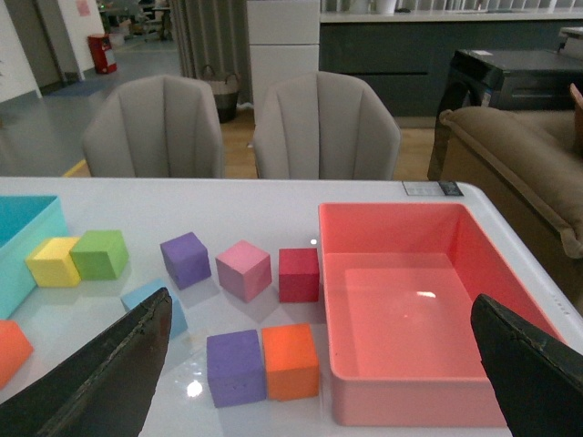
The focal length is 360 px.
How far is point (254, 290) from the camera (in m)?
0.567
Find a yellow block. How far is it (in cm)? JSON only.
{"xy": [51, 266], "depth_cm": 56.8}
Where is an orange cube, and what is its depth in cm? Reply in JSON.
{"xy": [292, 366], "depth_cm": 40.1}
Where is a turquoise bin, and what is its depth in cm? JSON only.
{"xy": [31, 223], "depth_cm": 57.5}
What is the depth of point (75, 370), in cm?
6.8
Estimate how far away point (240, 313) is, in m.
0.549
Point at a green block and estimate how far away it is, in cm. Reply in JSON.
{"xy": [100, 255], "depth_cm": 57.8}
